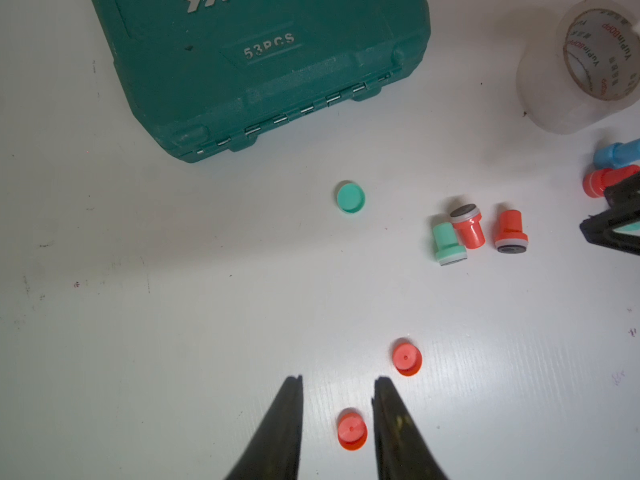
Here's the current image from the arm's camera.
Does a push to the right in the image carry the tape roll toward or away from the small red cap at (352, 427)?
Away from.
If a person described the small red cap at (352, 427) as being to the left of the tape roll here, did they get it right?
Yes.
